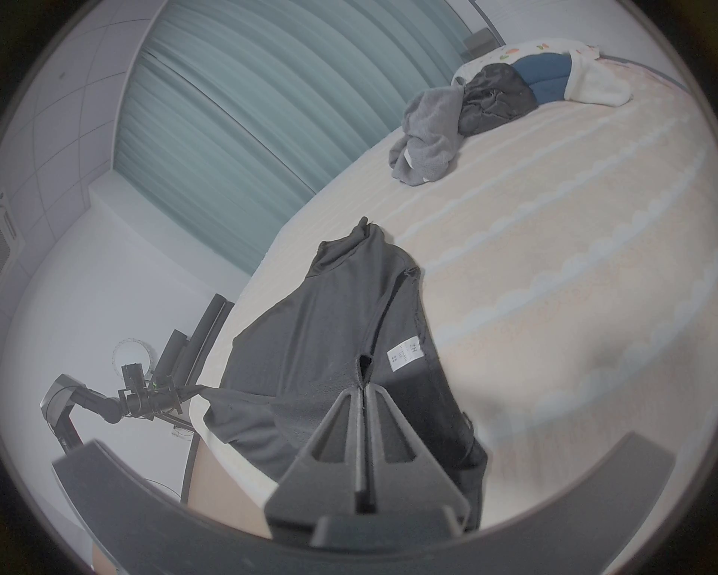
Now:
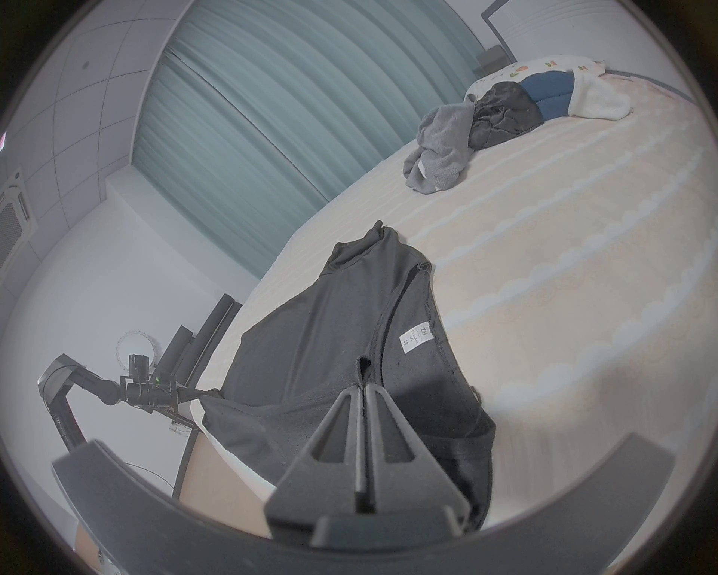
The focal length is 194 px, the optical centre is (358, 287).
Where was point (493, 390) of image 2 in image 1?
[487, 416]
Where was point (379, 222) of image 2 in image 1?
[364, 219]
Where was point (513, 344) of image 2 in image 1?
[510, 366]
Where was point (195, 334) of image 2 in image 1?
[189, 337]
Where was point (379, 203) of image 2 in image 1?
[364, 196]
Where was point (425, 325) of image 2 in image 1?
[415, 340]
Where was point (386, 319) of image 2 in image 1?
[373, 332]
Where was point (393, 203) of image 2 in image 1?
[379, 196]
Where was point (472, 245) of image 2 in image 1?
[464, 246]
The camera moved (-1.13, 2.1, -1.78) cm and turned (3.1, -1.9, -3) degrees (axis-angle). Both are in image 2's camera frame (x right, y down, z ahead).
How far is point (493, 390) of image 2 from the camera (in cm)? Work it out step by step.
Same point in image 1: (487, 416)
Lens distortion: too large to triangulate
Depth ≈ 10.3 cm
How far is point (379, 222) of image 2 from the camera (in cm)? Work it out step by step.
Same point in image 1: (364, 219)
Lens distortion: small
Without the rotation = (364, 219) rotated by (-3.1, 1.9, 3) degrees = (374, 231)
Disparity in y = 231 - 222 = 9 px, too small to triangulate
Depth ≈ 36.3 cm
